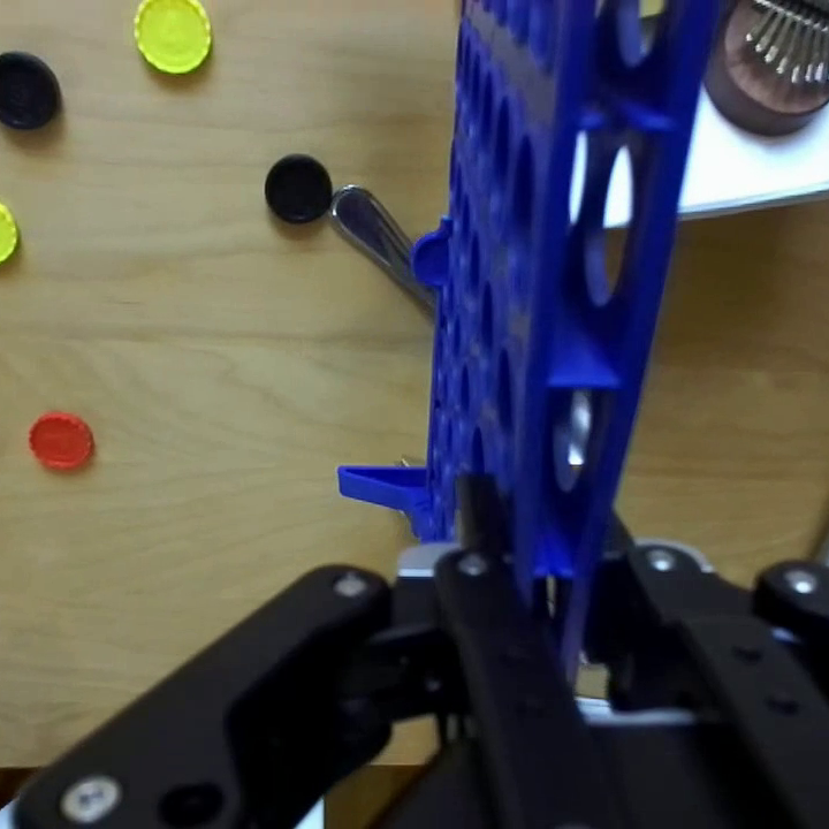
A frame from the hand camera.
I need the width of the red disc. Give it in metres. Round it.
About 0.04 m
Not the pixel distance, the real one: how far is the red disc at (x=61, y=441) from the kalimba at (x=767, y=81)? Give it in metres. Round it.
About 0.37 m
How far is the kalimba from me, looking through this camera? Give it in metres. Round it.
About 0.33 m
